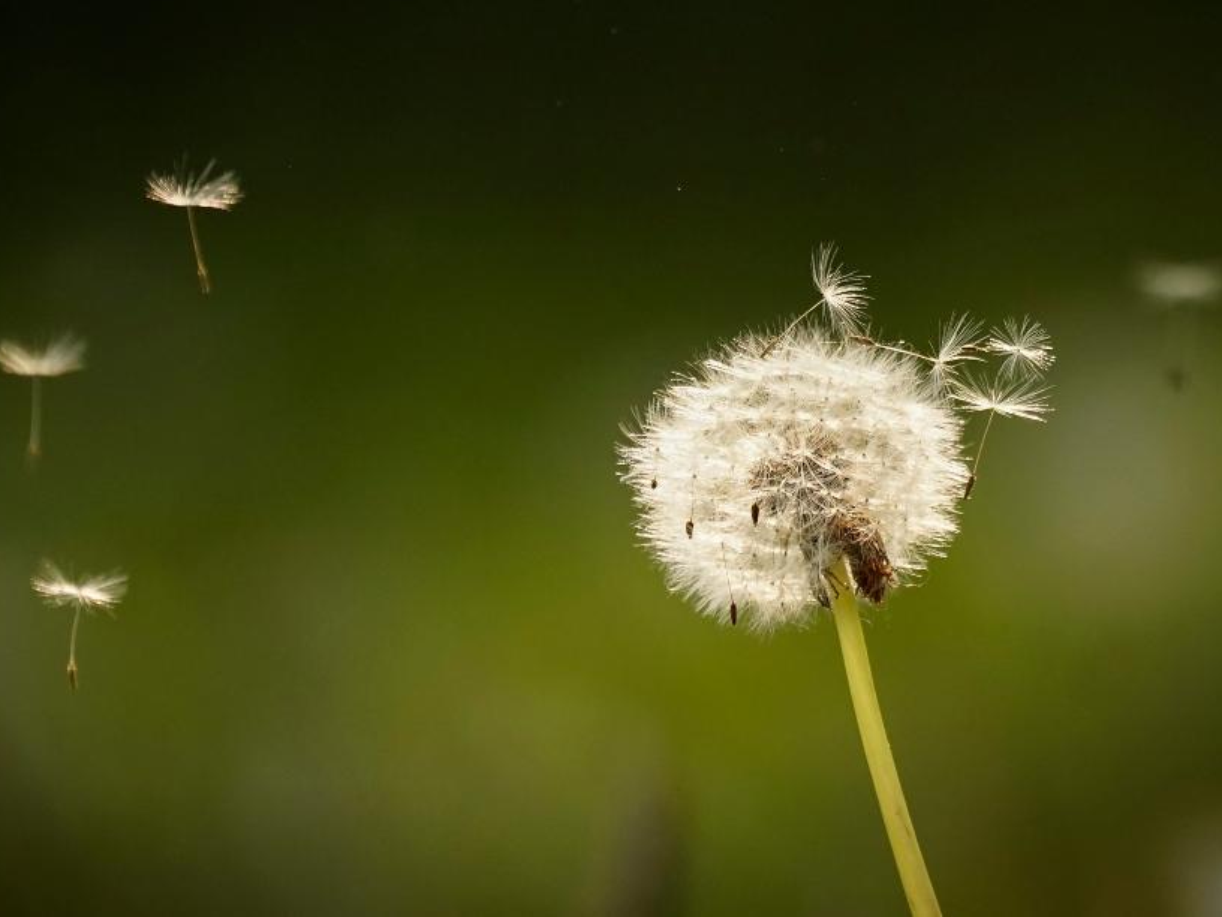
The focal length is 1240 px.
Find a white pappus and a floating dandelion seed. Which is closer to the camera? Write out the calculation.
White pappus: at (816, 459), depth ≈ 11.8 cm
Floating dandelion seed: at (196, 198), depth ≈ 14.2 cm
Depths: 11.8 < 14.2
Closer to the camera: white pappus
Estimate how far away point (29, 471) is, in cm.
14.5
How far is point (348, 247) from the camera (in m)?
0.14
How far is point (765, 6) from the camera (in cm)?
13.8
